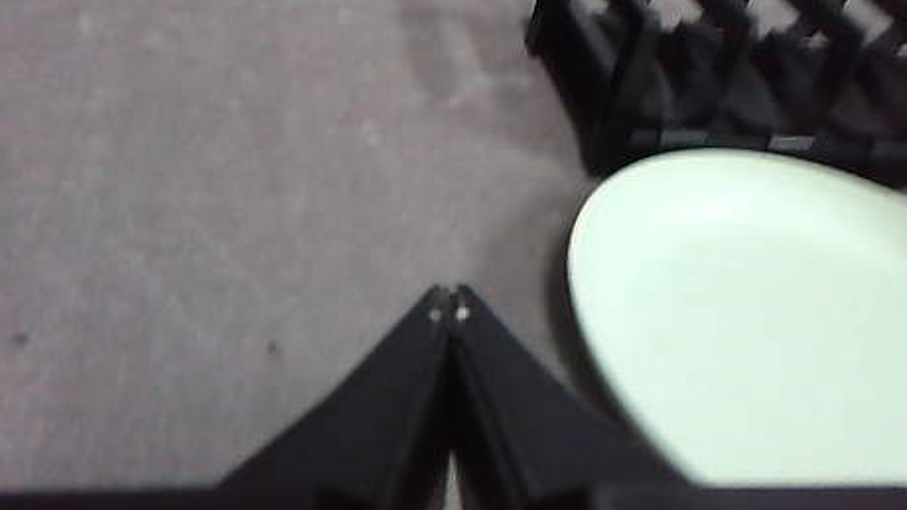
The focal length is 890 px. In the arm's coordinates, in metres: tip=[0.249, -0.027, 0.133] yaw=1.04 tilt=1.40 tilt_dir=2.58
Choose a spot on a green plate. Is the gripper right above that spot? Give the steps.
Green plate: pixel (829, 321)
Where the gripper would land: below the image
Error right in the image: about 0.172 m
Error up in the image: about 0.158 m
Image right, in the arm's axes = (cos(yaw), sin(yaw)) = (cos(1.04), sin(1.04)) = (0.506, 0.862)
Image up, in the arm's axes = (-sin(yaw), cos(yaw)) = (-0.862, 0.506)
Move = error right * image right + error up * image up = 0.172 * (0.506, 0.862) + 0.158 * (-0.862, 0.506) = (-0.049, 0.228) m
Goal = tip + move = (0.249, -0.027) + (-0.049, 0.228) = (0.200, 0.201) m
Distance to move = sqrt((-0.049)^2 + 0.228^2) = 0.233 m
Lined up (within 0.02 m)? 0.233 >= 0.02, so no
